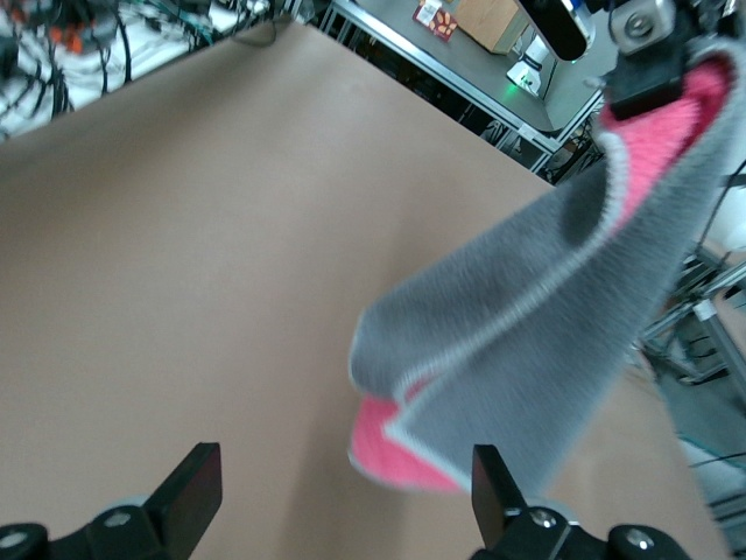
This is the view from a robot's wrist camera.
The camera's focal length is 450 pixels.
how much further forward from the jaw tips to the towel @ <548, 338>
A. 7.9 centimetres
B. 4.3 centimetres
B
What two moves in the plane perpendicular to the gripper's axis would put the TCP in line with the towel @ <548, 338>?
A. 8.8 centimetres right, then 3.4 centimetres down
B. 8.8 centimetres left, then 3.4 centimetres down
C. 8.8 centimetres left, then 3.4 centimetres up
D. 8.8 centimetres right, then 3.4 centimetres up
D
